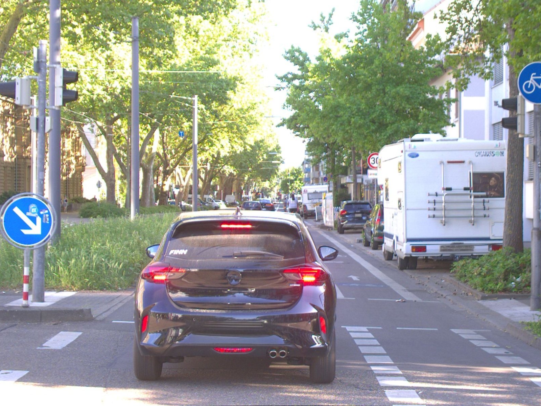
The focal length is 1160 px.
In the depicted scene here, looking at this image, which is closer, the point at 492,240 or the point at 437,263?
the point at 492,240

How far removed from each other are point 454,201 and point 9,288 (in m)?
9.77

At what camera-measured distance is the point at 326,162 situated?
7979cm

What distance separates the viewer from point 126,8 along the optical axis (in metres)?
44.3

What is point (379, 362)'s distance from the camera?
1160 cm

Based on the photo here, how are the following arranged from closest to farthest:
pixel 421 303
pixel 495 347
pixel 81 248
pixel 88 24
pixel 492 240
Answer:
1. pixel 495 347
2. pixel 421 303
3. pixel 81 248
4. pixel 492 240
5. pixel 88 24

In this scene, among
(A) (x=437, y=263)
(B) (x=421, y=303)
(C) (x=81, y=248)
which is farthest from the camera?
(A) (x=437, y=263)

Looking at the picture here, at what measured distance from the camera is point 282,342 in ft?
29.1

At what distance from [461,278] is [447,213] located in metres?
1.51

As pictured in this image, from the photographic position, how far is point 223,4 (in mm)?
50343

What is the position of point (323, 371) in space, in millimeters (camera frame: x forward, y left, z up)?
(9095, -412, -1311)

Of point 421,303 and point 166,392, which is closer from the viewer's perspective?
point 166,392

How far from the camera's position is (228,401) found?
9192 millimetres

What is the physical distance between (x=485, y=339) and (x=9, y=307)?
21.7ft

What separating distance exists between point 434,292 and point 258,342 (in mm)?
12493

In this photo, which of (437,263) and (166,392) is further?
(437,263)

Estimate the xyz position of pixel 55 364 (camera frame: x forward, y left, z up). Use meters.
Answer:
(10.97, 2.03, -1.51)

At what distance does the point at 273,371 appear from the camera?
9359 millimetres

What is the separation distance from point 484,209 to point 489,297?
5.43 m

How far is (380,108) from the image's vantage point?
43.1 m

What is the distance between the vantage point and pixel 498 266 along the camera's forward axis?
66.9 feet

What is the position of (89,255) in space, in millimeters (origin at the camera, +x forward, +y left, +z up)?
(19365, 3023, -869)

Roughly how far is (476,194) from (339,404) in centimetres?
1548
